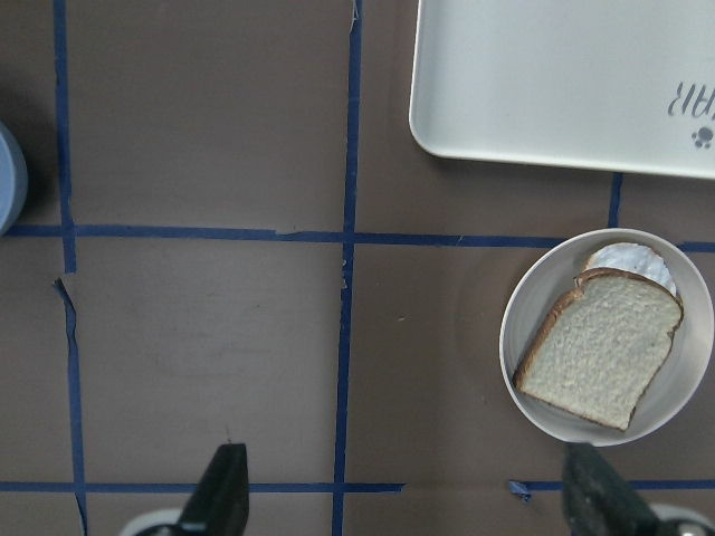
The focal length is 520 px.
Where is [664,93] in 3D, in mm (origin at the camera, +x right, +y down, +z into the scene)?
(268, -156, 455)

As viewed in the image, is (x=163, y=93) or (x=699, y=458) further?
(x=699, y=458)

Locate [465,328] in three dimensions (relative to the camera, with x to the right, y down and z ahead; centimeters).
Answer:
(9.7, 5.5, 48.0)

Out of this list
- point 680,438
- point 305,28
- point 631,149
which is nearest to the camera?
point 305,28

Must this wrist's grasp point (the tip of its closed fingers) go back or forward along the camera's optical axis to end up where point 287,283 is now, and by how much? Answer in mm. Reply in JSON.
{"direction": "forward", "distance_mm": 301}

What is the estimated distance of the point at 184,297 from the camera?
457mm

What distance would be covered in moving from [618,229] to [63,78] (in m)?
0.483

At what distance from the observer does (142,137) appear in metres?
0.434

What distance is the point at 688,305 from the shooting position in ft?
1.570

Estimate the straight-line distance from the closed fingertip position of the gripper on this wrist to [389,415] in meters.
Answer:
0.337

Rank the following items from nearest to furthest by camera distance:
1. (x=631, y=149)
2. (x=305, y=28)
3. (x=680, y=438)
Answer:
(x=305, y=28) → (x=631, y=149) → (x=680, y=438)

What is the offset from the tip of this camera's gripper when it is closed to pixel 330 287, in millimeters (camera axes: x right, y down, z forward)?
(-40, -42, 304)

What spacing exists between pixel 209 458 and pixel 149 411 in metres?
0.070

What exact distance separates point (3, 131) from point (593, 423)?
1.828 feet

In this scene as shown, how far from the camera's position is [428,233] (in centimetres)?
46.2

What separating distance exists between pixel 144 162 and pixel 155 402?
0.701ft

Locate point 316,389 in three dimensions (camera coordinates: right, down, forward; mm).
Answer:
(-40, 110, 478)

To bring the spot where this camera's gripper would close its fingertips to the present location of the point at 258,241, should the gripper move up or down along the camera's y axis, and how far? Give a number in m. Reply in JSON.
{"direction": "up", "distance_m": 0.082}

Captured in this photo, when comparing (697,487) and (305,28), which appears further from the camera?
(697,487)

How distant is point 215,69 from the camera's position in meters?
0.429

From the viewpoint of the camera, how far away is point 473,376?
1.600ft

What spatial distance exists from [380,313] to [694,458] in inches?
13.97

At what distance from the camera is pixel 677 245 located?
0.483 m

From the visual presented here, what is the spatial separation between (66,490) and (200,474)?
12.4 centimetres

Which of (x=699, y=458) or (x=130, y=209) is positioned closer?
(x=130, y=209)

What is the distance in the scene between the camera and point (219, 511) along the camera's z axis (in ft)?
0.385

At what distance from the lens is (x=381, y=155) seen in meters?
0.449
